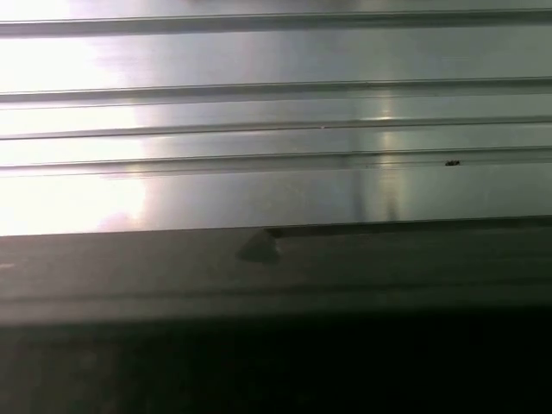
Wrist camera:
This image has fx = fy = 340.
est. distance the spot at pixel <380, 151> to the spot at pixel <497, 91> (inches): 3.0
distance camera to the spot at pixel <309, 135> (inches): 7.9
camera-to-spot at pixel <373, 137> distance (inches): 7.9
